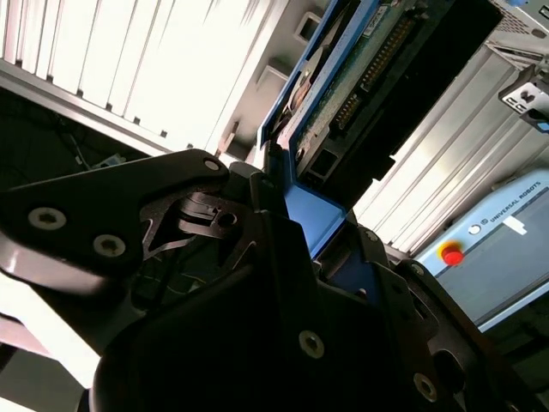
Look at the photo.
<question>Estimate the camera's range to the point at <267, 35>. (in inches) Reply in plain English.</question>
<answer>Looks like 16.1 inches.</answer>
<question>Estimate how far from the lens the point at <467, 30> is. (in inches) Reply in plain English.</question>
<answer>3.9 inches from the camera.</answer>
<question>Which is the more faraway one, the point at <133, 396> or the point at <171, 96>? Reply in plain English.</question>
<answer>I think the point at <171, 96>.</answer>
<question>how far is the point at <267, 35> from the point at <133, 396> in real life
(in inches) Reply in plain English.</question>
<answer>Roughly 16.8 inches.</answer>
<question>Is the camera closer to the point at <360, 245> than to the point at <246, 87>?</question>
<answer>yes</answer>
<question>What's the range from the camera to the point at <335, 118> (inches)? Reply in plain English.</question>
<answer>About 4.8 inches from the camera.</answer>
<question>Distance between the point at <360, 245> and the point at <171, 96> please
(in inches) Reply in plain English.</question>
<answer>The distance is about 15.9 inches.</answer>
